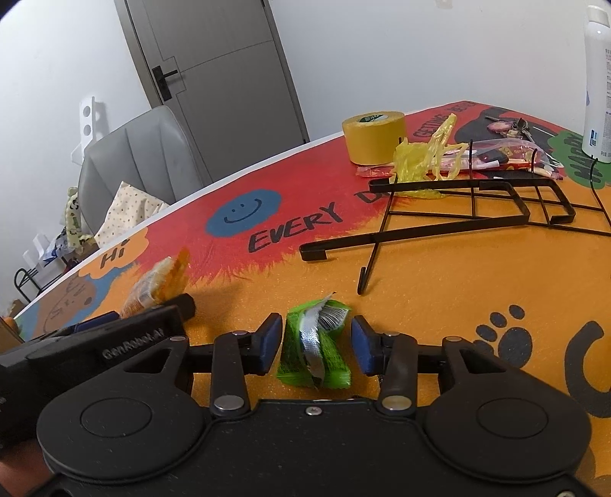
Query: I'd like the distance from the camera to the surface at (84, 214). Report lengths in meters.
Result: about 0.716 meters
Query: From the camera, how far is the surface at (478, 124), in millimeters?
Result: about 374 millimeters
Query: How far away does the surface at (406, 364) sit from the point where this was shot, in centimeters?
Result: about 7.5 centimeters
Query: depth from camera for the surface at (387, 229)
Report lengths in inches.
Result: about 9.1 inches
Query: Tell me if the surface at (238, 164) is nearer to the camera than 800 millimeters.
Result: no
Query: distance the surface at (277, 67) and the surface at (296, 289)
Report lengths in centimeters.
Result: about 176.2 centimeters
